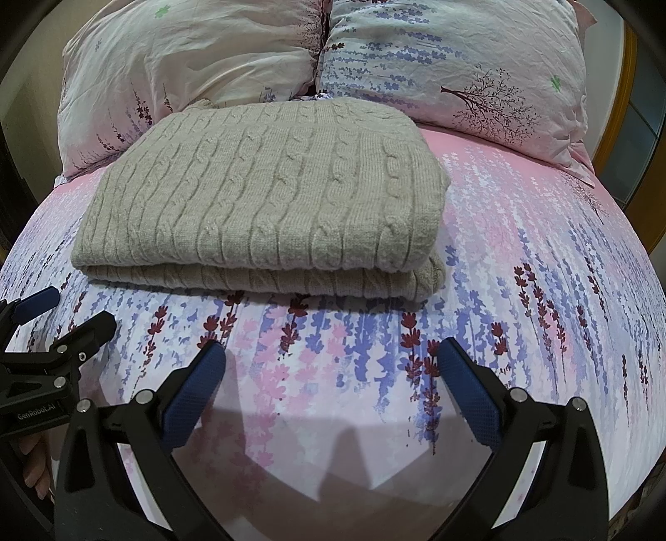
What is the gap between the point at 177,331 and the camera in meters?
0.117

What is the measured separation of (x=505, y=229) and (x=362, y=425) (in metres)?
0.171

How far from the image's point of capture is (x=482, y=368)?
0.076 metres

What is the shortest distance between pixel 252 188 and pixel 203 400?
3.94 inches

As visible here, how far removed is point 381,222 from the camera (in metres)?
0.093

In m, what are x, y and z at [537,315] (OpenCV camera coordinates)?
(0.127, 0.027, 0.120)

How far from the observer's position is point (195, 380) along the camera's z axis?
0.077 m

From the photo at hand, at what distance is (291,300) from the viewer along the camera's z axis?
0.426ft

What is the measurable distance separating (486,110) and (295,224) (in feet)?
0.947

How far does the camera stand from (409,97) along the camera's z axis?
0.763 ft

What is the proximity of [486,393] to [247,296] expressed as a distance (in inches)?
4.66

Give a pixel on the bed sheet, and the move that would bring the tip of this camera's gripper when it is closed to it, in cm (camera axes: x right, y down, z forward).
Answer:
(541,258), offset (15.9, -4.7, 1.8)

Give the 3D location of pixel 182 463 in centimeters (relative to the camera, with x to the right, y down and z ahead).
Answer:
(-6.8, 8.7, 7.6)

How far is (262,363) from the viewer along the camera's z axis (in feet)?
0.360

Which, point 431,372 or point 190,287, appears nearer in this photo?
point 431,372

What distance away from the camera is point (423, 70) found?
0.679 feet

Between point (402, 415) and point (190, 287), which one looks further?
point (190, 287)

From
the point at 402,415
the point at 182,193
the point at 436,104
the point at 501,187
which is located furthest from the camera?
the point at 436,104
